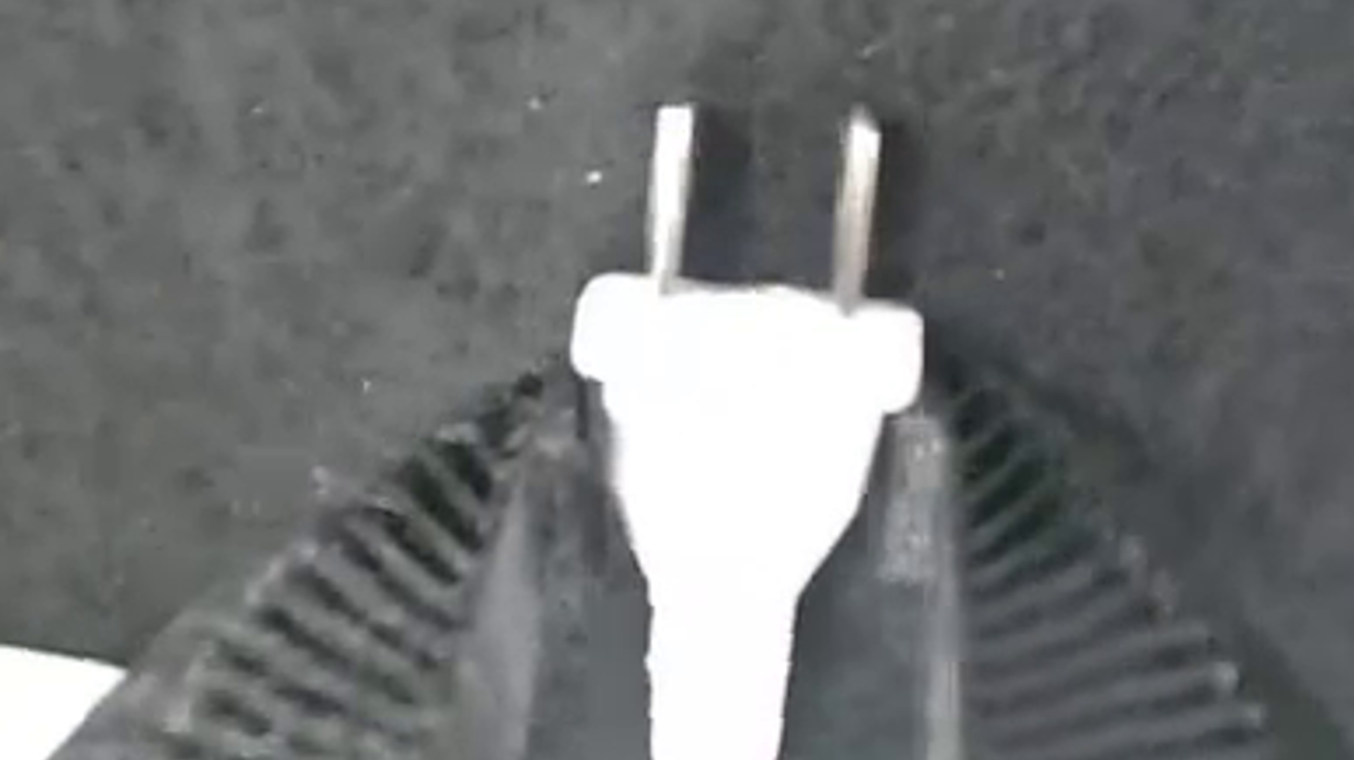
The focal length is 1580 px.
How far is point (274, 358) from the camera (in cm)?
12.0
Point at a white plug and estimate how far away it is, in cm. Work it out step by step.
Pixel: (750, 397)
Edges: (615, 467), (897, 411)
Span in pixels = sqrt((897 - 615)**2 + (467 - 411)**2) = 288 px
Physical span ~ 2.0 cm
Depth = focal length * physical span / span in pixels = 1580 * 2.0 / 288 = 11.0 cm
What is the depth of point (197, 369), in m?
0.12
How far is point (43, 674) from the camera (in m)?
0.13
